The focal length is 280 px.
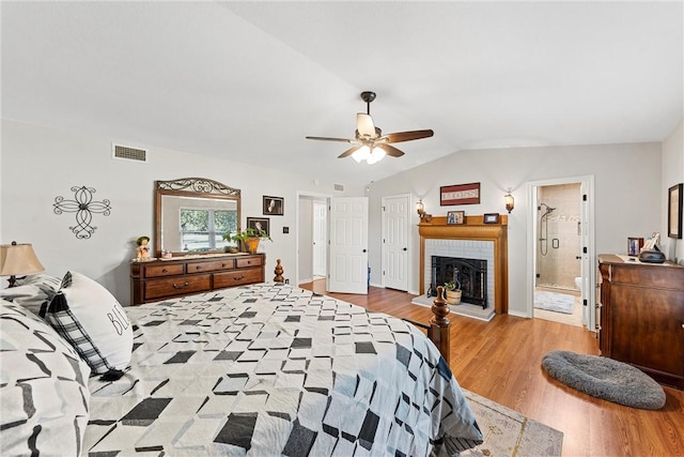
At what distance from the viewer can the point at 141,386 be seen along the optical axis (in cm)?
103

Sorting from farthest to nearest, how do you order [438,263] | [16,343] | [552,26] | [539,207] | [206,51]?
1. [539,207]
2. [438,263]
3. [206,51]
4. [552,26]
5. [16,343]

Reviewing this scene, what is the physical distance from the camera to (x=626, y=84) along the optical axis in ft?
6.91

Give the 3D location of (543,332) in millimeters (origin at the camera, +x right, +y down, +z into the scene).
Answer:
(2561, 1318, 3518)

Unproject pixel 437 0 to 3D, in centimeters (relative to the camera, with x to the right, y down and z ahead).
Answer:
(53, -127, 155)

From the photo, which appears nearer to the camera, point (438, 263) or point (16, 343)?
point (16, 343)

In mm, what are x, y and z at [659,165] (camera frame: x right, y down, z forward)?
(3649, -724, 3176)

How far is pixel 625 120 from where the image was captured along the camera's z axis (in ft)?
8.94

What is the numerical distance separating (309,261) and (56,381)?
5.74 m

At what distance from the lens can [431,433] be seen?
145 centimetres

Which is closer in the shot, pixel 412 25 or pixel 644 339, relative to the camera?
pixel 412 25

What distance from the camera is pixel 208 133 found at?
3.36 meters

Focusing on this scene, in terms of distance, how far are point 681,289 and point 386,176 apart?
435 cm

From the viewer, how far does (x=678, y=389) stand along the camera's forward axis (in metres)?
2.27

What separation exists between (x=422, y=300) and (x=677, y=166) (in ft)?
11.2

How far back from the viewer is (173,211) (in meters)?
3.68

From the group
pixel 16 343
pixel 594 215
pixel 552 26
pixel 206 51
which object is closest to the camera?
pixel 16 343

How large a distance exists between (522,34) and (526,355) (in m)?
2.90

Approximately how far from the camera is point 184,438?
0.80 meters

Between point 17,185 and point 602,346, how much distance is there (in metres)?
5.94

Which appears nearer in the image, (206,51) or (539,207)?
(206,51)

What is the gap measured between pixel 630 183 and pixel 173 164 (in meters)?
5.73

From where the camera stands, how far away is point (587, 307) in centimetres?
363
